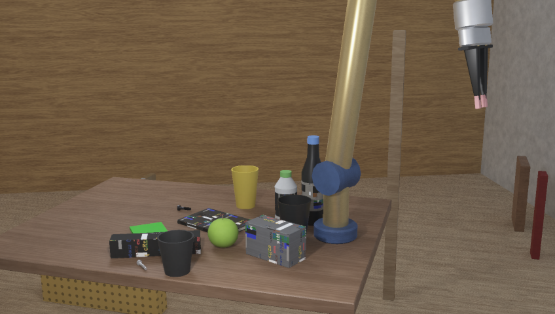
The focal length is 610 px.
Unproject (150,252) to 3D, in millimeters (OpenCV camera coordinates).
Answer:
(-291, 219, 1414)

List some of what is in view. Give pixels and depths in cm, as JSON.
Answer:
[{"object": "bottle", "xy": [307, 180], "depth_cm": 157.4}, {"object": "cup", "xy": [176, 252], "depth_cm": 128.9}, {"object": "box", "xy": [275, 241], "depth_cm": 135.8}]

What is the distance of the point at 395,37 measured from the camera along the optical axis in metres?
2.776

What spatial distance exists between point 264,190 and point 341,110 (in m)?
0.571

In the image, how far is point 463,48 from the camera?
1.171 m

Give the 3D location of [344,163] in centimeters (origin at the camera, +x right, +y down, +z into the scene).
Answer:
(15.8, 1.5, 144.7)

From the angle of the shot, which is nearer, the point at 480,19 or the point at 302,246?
the point at 480,19

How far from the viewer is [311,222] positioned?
159.9 cm

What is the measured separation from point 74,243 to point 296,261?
55.2cm

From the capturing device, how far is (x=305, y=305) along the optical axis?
1.222 meters

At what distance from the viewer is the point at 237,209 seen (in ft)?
5.689

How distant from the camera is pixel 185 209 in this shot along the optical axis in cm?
171.4

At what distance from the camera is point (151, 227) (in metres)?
1.579

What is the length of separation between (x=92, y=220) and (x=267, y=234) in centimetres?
55.0

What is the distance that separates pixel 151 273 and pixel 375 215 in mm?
646

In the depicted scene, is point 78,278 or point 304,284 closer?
point 304,284

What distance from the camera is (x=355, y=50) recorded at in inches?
53.35

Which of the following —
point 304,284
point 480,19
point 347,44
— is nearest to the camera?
point 480,19
